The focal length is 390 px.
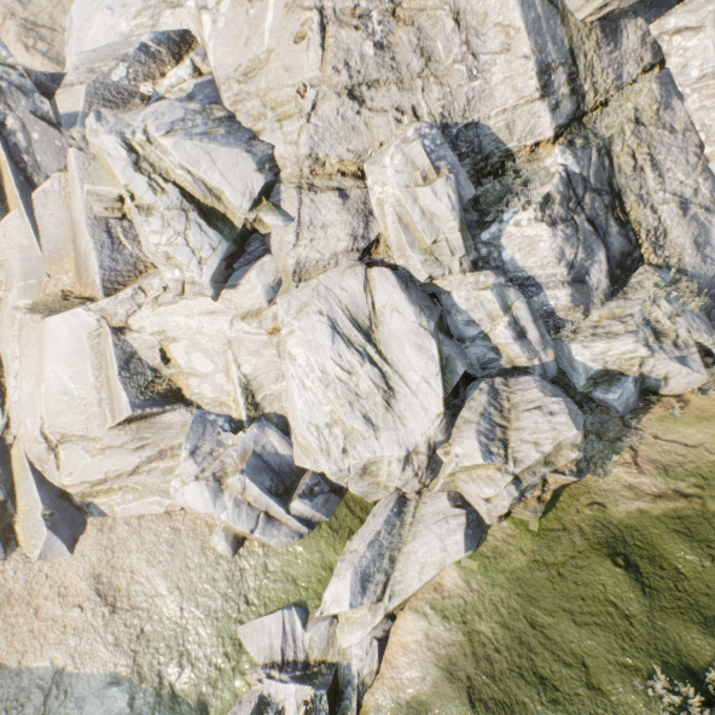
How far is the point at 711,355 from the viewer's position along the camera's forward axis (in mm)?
10852

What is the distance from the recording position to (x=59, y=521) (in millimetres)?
13195

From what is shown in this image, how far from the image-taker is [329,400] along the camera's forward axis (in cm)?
1092

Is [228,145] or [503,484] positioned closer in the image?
[503,484]

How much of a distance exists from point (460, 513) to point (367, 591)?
126 inches

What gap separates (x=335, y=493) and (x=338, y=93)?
39.6ft

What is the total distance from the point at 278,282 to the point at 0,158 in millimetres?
10261

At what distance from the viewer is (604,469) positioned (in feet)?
33.5

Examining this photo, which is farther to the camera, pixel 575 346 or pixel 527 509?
pixel 575 346

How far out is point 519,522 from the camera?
1021 centimetres

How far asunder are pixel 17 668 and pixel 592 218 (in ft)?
70.4

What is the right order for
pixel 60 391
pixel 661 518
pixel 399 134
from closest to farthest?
1. pixel 661 518
2. pixel 399 134
3. pixel 60 391

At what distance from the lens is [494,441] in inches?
378

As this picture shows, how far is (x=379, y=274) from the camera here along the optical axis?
11251 mm

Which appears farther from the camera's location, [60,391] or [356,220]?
[60,391]

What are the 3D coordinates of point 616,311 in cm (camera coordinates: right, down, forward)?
(749, -134, 1114)

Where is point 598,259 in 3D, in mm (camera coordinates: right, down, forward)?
(7063, -2882, 11271)

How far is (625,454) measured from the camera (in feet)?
33.9

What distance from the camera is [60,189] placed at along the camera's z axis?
42.0 ft

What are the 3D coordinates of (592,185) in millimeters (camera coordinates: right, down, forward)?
(6890, -5045, 11253)

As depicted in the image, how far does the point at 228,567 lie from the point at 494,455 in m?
8.81

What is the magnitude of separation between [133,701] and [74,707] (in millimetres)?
1744

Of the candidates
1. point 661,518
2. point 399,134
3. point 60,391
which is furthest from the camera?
point 60,391
